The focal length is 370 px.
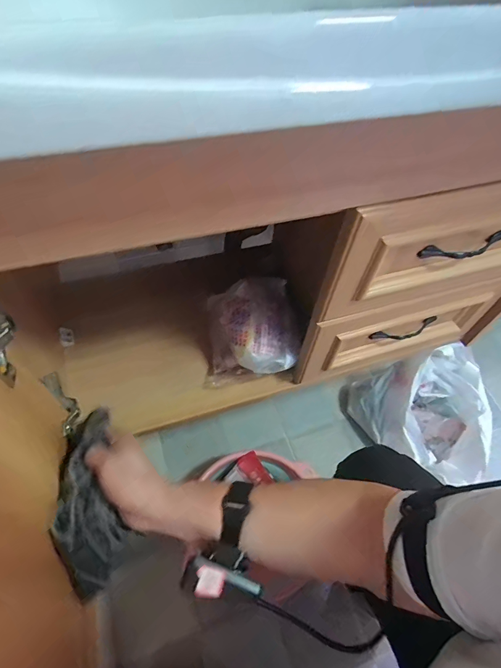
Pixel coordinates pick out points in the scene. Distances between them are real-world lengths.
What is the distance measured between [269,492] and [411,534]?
0.461ft

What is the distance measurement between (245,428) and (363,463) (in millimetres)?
435

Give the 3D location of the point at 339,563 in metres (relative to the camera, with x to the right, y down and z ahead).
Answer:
(0.085, 0.220, 0.358)

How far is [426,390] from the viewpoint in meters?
0.857

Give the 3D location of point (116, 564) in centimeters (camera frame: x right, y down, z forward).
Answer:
(-26.3, 45.3, 73.6)

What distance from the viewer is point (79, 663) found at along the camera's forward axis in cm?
38.0

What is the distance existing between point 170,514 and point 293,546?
126 mm

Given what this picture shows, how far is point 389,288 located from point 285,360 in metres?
0.186

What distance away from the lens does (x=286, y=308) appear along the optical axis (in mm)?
628

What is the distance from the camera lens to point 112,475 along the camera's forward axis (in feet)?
1.260

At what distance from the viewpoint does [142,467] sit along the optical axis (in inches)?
15.43

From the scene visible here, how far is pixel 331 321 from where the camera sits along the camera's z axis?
0.500 metres

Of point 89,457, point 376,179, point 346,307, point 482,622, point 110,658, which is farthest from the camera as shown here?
point 110,658

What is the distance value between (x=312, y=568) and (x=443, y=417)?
665mm

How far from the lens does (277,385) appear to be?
650 mm

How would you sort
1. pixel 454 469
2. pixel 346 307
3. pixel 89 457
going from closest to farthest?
pixel 89 457, pixel 346 307, pixel 454 469

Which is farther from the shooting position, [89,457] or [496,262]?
[496,262]

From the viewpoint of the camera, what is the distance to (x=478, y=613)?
0.244 m

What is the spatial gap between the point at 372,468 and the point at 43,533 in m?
0.405

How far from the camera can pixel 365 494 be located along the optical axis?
351 millimetres

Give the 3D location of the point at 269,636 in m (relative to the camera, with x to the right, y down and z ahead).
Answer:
(0.038, 0.591, 0.731)

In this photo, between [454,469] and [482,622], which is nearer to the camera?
[482,622]

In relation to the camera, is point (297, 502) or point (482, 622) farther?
point (297, 502)
